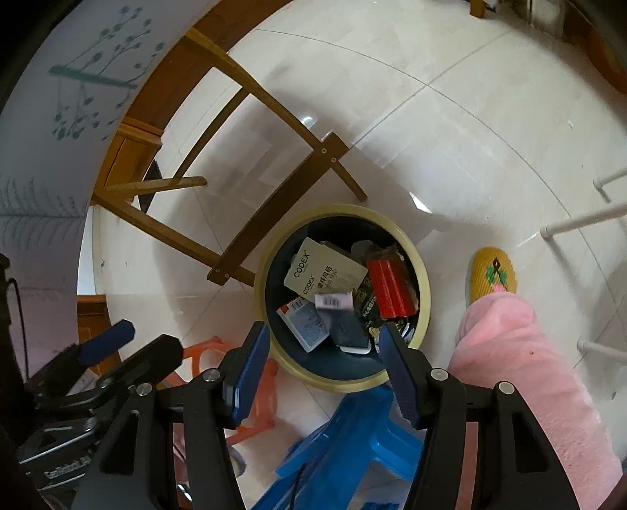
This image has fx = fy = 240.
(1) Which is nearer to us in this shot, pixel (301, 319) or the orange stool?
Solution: pixel (301, 319)
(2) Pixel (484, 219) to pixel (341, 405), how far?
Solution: 51.4 centimetres
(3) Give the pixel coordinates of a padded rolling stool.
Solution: not visible
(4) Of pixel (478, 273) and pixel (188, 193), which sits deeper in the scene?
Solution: pixel (188, 193)
